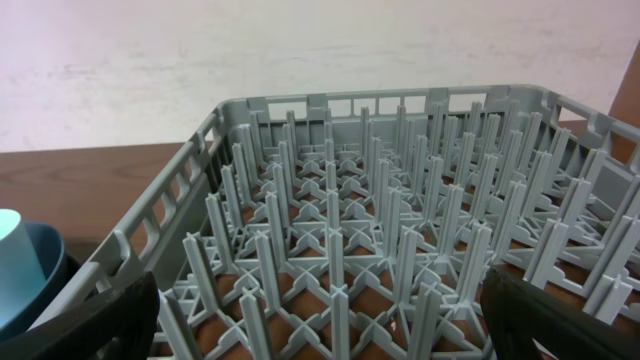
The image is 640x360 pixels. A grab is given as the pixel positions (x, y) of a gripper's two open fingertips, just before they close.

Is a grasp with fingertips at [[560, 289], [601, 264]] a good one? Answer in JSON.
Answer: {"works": false, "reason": "misses"}

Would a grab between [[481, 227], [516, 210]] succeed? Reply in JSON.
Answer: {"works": false, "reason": "misses"}

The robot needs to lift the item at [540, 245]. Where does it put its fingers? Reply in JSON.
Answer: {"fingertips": [[526, 265], [565, 243]]}

